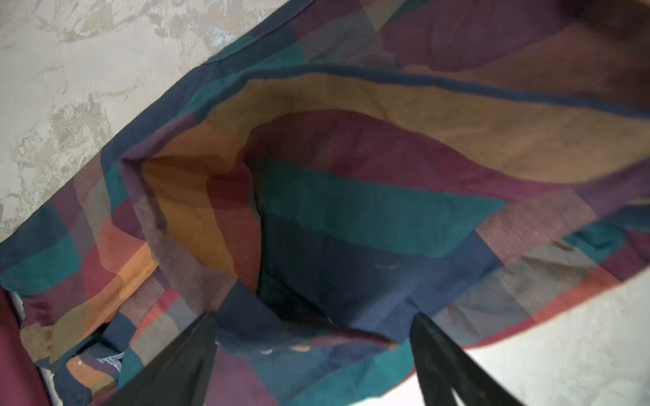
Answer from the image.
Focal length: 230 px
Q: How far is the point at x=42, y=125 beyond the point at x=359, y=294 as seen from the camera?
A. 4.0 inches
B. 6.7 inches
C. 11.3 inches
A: A. 4.0 inches
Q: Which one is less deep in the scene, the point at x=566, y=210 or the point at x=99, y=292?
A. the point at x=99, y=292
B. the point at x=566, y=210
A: B. the point at x=566, y=210
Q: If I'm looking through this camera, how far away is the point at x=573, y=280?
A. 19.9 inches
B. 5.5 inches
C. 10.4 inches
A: B. 5.5 inches
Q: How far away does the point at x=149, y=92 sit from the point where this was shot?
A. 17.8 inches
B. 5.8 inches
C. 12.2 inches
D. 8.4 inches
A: D. 8.4 inches
